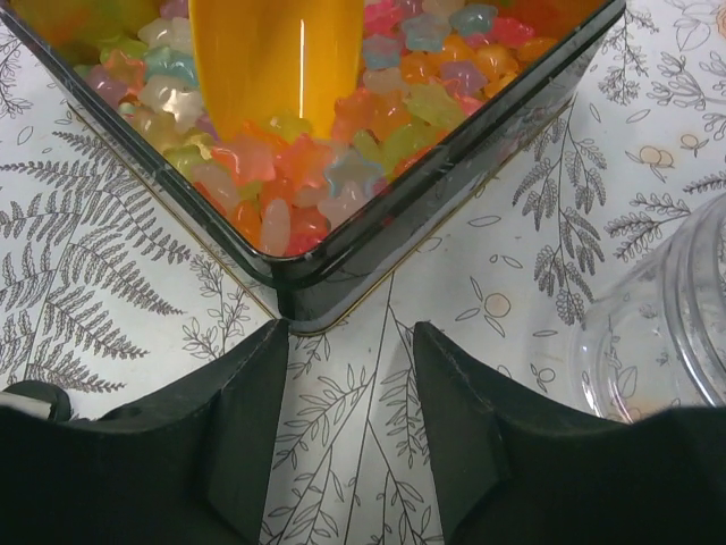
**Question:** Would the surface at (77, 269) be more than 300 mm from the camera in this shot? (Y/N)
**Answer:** N

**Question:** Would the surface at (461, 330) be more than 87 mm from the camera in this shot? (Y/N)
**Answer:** Y

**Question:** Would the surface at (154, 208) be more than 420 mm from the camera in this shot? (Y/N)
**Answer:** N

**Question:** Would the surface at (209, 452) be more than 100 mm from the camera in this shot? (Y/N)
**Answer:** N

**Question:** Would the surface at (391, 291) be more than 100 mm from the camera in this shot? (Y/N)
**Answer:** Y

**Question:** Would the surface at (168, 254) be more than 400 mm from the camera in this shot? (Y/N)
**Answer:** N

